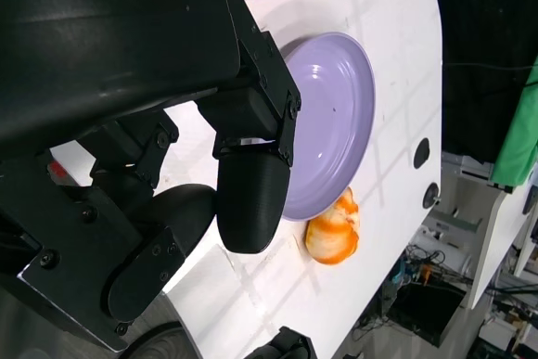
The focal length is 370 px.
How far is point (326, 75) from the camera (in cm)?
39.7
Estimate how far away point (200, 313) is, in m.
0.375
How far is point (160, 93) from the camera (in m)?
0.074
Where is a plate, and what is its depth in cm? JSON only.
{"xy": [339, 106], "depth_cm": 43.4}
